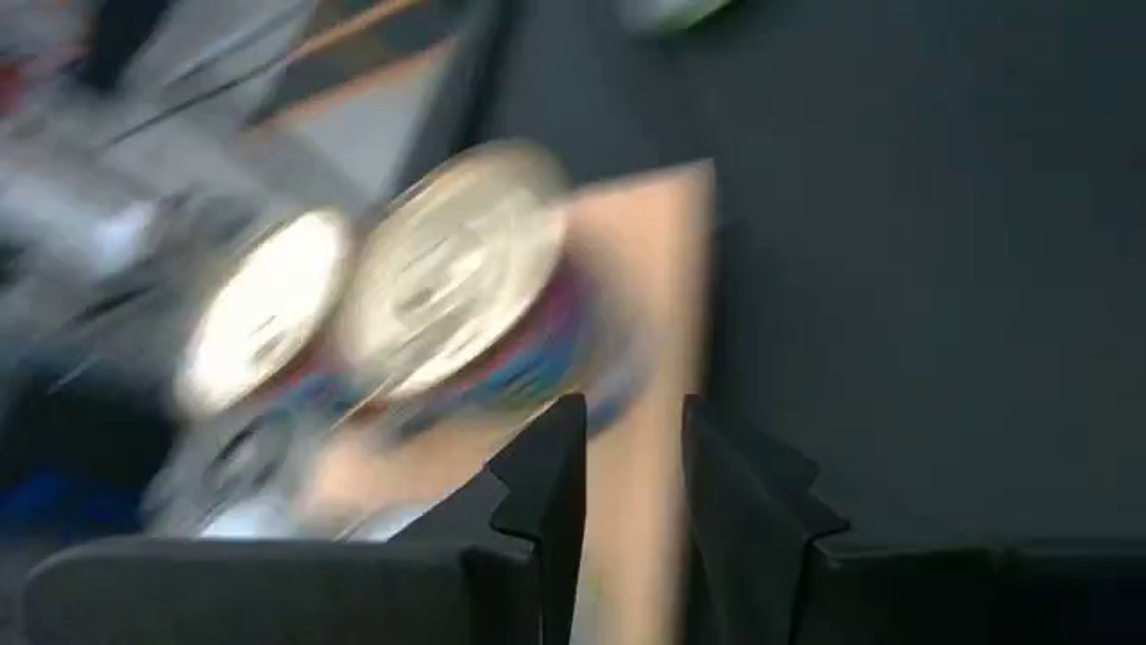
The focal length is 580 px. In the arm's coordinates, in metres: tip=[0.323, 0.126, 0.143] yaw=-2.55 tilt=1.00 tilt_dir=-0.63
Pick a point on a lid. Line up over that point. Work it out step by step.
Lid: at (462, 248)
Going straight down, the gripper lands at: (788, 560)
Gap right in the image ≈ -0.060 m
Gap up in the image ≈ 0.080 m
Image right, in the arm's axes = (cos(yaw), sin(yaw)) = (cos(-2.55), sin(-2.55)) = (-0.830, -0.558)
Image up, in the arm's axes = (-sin(yaw), cos(yaw)) = (0.558, -0.830)
Move = gap right · image right + gap up · image up = -0.060 · (-0.830, -0.558) + 0.080 · (0.558, -0.830) = (0.094, -0.033) m
Goal = tip + move = (0.323, 0.126) + (0.094, -0.033) = (0.417, 0.093) m
Distance to move = √(0.094² + (-0.033)²) = 0.100 m
Already lined up (within 0.02 m)? 0.100 ≥ 0.02, so no
